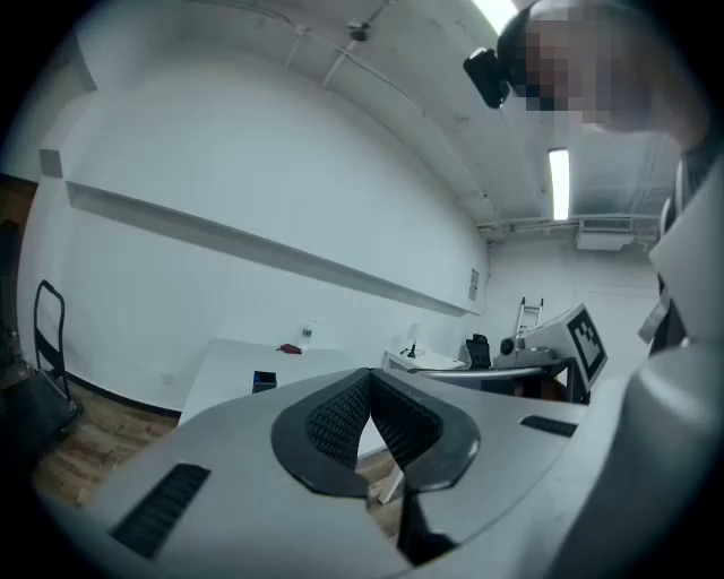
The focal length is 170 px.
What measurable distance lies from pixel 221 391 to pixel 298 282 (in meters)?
0.730

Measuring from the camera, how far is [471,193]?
1753 millimetres

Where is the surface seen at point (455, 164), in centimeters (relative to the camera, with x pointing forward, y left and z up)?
(141.7, -95.1, 128.5)

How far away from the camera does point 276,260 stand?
96.6cm

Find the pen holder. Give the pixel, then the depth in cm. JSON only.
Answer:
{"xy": [263, 381], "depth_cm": 51.6}

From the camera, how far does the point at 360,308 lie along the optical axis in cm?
130.3

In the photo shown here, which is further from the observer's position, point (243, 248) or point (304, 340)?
point (304, 340)

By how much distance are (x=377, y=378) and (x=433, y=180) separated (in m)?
2.141

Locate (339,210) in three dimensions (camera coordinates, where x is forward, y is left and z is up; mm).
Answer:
(1049, 153, 504)

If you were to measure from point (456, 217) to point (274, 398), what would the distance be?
2.414 meters

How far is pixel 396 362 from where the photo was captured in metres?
1.356

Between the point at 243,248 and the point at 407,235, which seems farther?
the point at 407,235

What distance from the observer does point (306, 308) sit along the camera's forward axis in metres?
1.077

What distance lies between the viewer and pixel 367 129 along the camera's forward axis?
1.120m

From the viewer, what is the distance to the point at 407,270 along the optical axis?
4.667 feet

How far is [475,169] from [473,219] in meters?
0.986

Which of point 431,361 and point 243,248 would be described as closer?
point 243,248

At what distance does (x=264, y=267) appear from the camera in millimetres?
928
